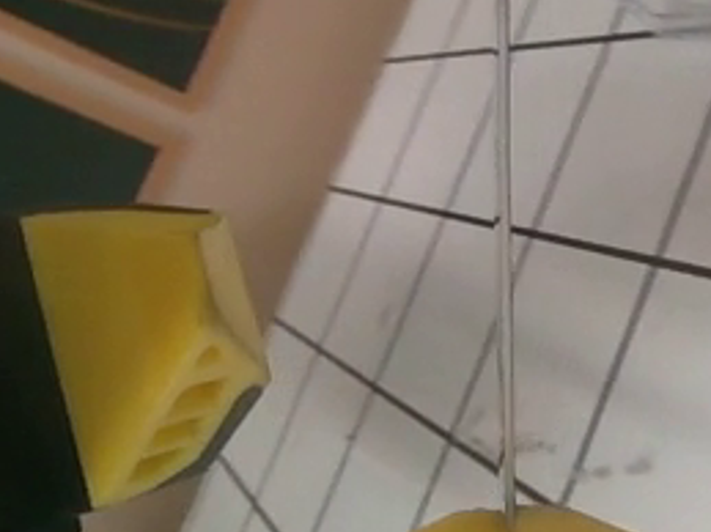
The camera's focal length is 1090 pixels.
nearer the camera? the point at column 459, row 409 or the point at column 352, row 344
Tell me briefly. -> That would be the point at column 459, row 409.
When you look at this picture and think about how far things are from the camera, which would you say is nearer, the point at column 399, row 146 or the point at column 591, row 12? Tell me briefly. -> The point at column 591, row 12 is in front.
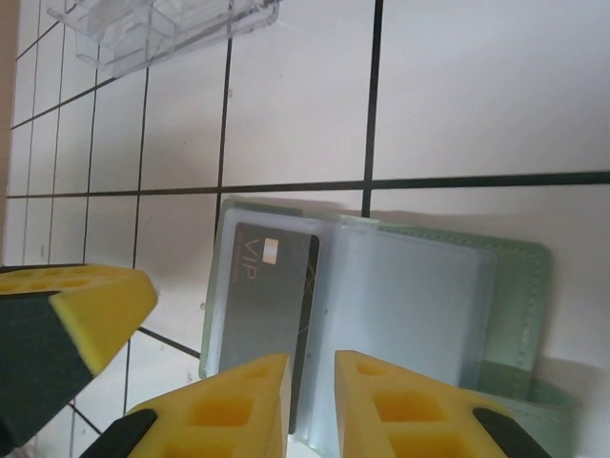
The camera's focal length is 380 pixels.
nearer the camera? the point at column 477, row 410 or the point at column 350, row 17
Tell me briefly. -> That would be the point at column 477, row 410.
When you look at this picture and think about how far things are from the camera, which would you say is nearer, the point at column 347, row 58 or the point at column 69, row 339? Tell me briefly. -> The point at column 69, row 339 is in front.
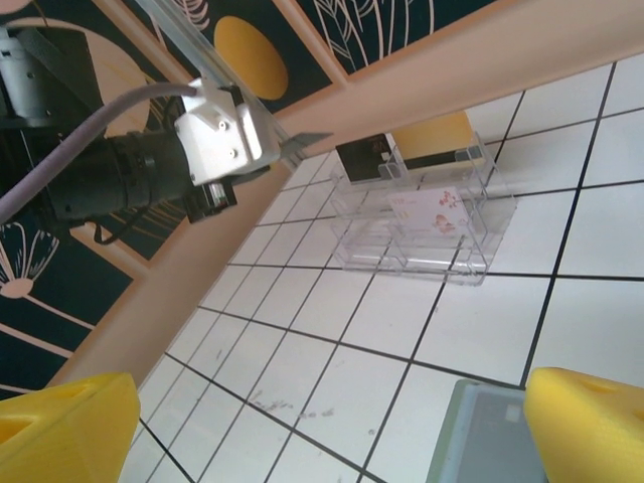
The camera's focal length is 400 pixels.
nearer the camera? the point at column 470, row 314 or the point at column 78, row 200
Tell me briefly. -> That would be the point at column 78, row 200.
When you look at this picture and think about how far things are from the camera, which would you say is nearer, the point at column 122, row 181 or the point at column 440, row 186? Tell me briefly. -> The point at column 122, row 181 is in front.
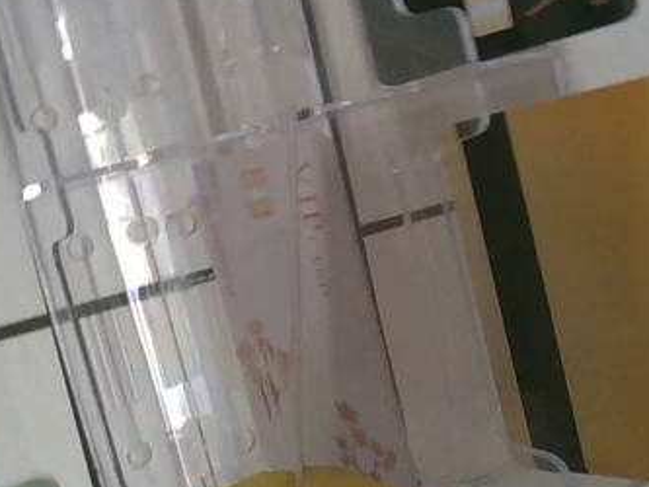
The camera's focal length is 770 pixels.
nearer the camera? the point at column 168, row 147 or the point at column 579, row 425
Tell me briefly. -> That would be the point at column 579, row 425.
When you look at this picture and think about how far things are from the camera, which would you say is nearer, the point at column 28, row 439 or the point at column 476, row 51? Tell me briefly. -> The point at column 476, row 51 is in front.
